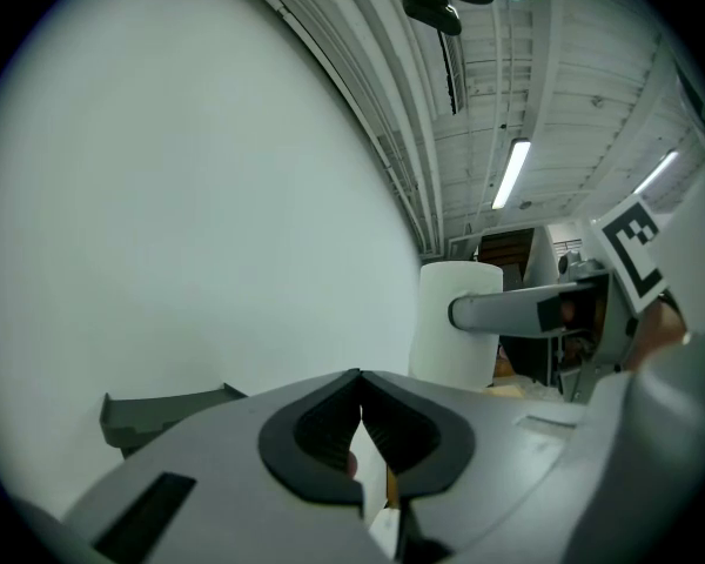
Given 1 meter, is point 398,217 nearer the camera than that? Reply YES or NO.
NO
For this image, determine the depth of point 460,250. Tell me briefly.
Looks like 4.15 meters.
Which has the larger depth value, point 330,328 or point 482,194? Tell me briefly.
Point 482,194 is the farther one.
From where this photo was taken, how far away is point 427,189? Tell me briefly.
2.20 meters or so.
Where along the depth axis is point 275,260, counting from the camera? Tell me briefly.
Somewhere near 0.39 meters.
Could you estimate how far point 331,360 is from the camera? Tell me briefly.
Roughly 0.53 meters.
